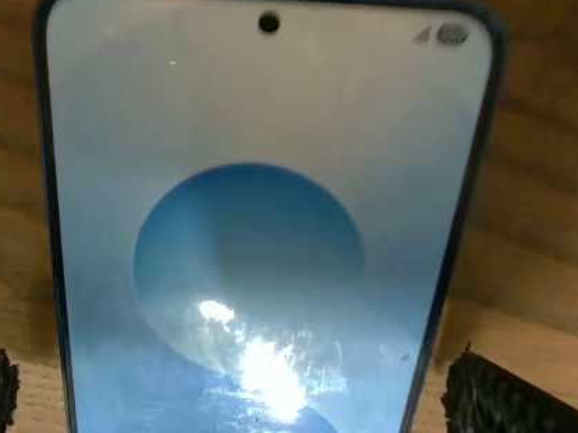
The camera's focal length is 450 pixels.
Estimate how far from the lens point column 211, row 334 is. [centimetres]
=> 9.0 centimetres, roughly.
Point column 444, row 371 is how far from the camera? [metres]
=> Somewhere near 0.111 metres.
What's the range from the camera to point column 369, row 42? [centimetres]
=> Point column 369, row 42 sits about 7.5 centimetres away.
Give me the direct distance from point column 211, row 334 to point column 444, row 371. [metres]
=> approx 0.057 metres
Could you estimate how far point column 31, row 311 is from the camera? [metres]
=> Close to 0.095 metres.
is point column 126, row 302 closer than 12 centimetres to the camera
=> yes
